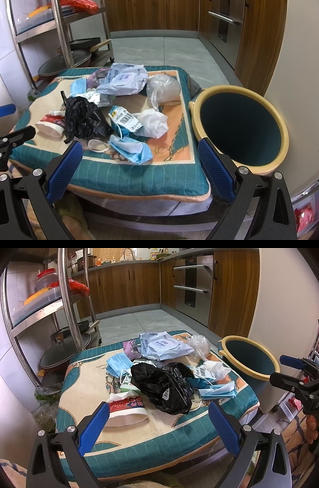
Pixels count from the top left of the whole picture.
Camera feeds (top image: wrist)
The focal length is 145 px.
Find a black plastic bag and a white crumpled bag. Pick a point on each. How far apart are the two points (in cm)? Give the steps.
Black plastic bag: pixel (84, 119), depth ≈ 25.9 cm
White crumpled bag: pixel (152, 122), depth ≈ 26.4 cm
Offset across the image ≈ 12.8 cm
Depth offset = 26.4 - 25.9 = 0.5 cm
Straight-line distance = √(offset across the image² + depth offset²) = √(12.8² + 0.5²) = 12.8 cm
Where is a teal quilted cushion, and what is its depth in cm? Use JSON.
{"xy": [141, 178], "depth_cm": 21.5}
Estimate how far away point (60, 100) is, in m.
0.411
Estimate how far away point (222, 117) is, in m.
0.383
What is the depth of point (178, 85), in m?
0.340
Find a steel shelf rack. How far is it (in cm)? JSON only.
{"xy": [58, 16], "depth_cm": 43.2}
